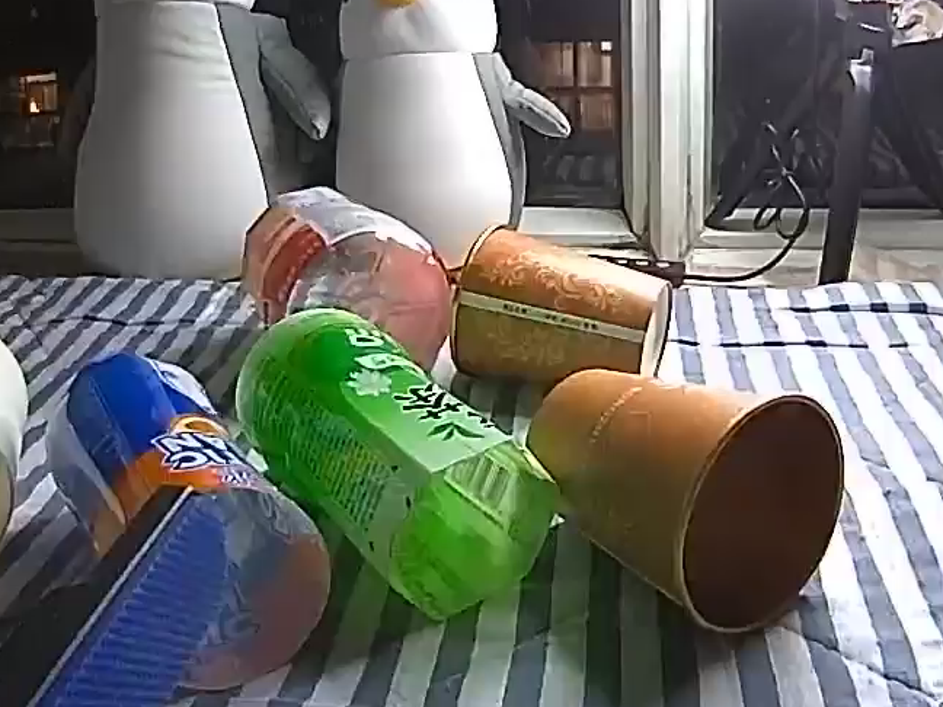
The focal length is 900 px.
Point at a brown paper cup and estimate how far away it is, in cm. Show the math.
Pixel: (760, 520)
Edge pixels: (667, 593), (695, 385)
Span in pixels = √((695 − 667)² + (593 − 385)²) = 210 px
True span ≈ 5.8 cm
Distance = focal length × true span / span in pixels = 900 × 5.8 / 210 = 24.9 cm
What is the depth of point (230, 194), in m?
0.539
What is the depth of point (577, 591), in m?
0.268
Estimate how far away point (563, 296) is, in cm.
38.3
